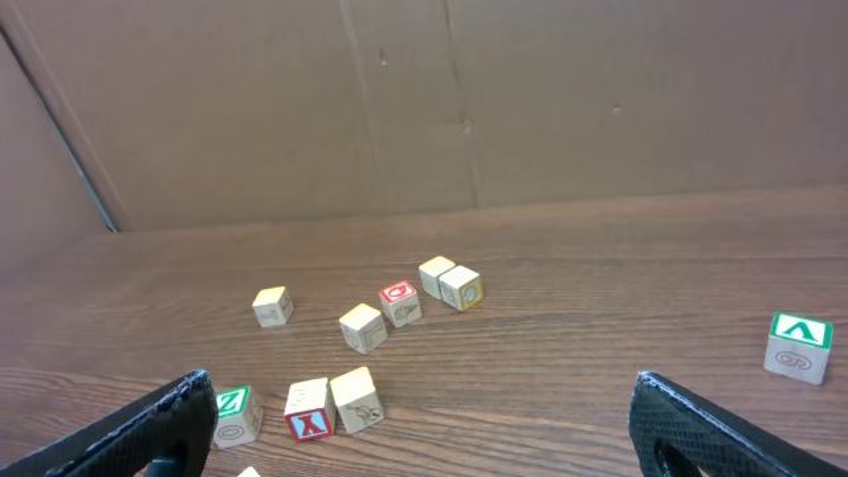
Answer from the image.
From the jaws, how far left or right is the red-faced cube at (x=399, y=296)? Answer in centimeters. Roughly is fine. Use a full sentence.
The TCP must translate sideways to align with the red-faced cube at (x=399, y=296), by 2 cm left.
Should the TCP slide left or right to align with the block at (x=799, y=335)? Use a full sentence.
Horizontally, the block at (x=799, y=335) is offset from the gripper to the right.
What's the distance between the gripper's fingertips and the picture cube at (x=363, y=326)? Answer in centimeters. Roughly is fine. Use a full sentence.
The Euclidean distance from the gripper fingertips to the picture cube at (x=363, y=326) is 30 cm.
From the fingertips, how far forward (along the gripper axis) is the block at (x=799, y=335)? Answer in centimeters. Roughly is fine. Use a full sentence.
In the gripper's forward direction, the gap from the tips to the block at (x=799, y=335) measures 15 cm.
